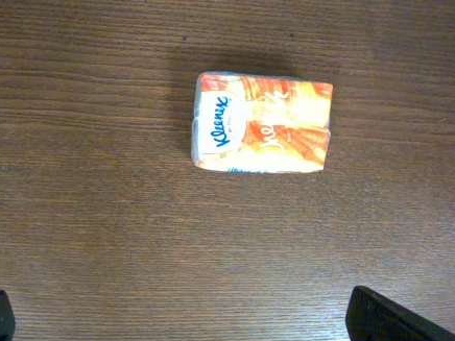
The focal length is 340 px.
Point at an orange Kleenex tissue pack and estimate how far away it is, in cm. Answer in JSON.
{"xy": [261, 134], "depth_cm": 18.9}
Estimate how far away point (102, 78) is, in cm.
20.6
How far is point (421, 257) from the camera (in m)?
0.228
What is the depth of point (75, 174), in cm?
21.0
